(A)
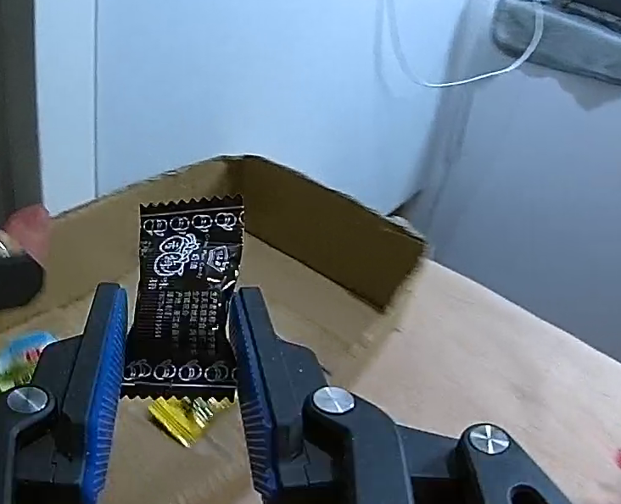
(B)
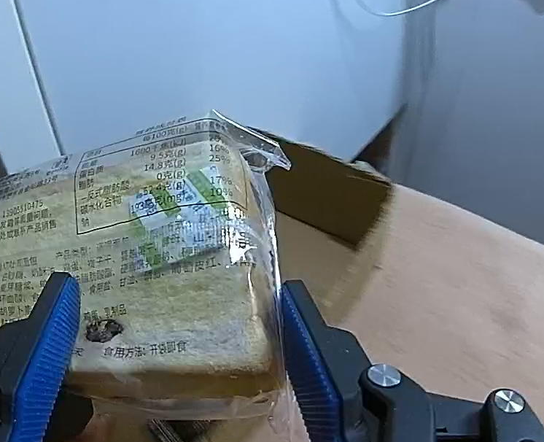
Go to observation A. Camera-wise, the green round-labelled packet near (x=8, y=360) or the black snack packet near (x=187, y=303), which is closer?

black snack packet

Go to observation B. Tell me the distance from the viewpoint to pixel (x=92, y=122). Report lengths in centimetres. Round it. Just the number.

27

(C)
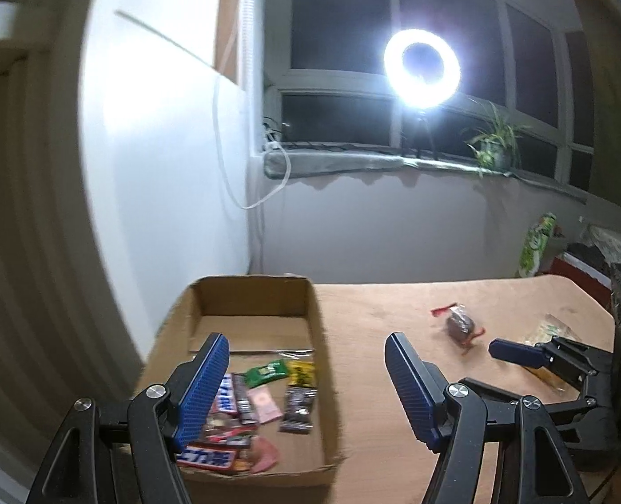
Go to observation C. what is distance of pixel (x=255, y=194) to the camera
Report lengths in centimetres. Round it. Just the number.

78

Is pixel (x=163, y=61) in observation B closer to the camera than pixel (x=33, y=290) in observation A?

no

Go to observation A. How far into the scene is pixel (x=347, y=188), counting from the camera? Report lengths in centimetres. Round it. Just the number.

60

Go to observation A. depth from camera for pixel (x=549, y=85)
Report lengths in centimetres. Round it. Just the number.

67

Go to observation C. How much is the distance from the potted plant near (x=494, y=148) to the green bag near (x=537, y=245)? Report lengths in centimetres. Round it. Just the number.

45

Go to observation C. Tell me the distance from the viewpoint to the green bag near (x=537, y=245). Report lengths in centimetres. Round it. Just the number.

84

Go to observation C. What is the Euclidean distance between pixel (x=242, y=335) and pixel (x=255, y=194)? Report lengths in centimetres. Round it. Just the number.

53

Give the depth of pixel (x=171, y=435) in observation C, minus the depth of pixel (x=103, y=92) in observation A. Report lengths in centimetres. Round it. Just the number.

-20

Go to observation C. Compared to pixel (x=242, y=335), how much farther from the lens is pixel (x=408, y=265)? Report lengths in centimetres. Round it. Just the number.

57

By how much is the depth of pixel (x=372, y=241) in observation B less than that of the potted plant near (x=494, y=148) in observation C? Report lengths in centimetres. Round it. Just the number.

47

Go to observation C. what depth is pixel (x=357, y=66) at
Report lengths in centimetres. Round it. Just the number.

127

